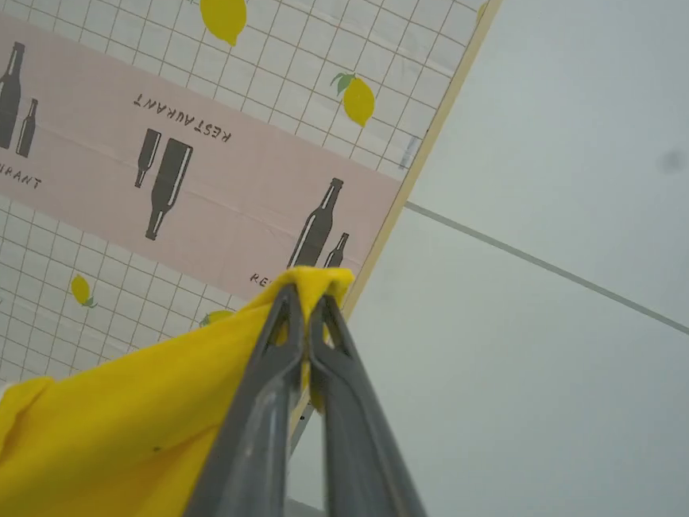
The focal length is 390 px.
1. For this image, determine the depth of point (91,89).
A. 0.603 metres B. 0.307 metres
A. 0.603 metres
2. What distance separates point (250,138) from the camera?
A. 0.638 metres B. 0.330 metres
A. 0.638 metres
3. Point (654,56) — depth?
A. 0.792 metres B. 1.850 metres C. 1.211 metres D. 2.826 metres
A. 0.792 metres
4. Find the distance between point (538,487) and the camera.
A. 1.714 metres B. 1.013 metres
B. 1.013 metres
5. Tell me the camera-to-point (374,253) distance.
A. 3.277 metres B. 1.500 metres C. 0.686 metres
C. 0.686 metres
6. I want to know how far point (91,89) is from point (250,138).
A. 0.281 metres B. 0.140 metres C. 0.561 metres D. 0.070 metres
A. 0.281 metres
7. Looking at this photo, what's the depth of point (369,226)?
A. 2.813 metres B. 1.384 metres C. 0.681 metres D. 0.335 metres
C. 0.681 metres
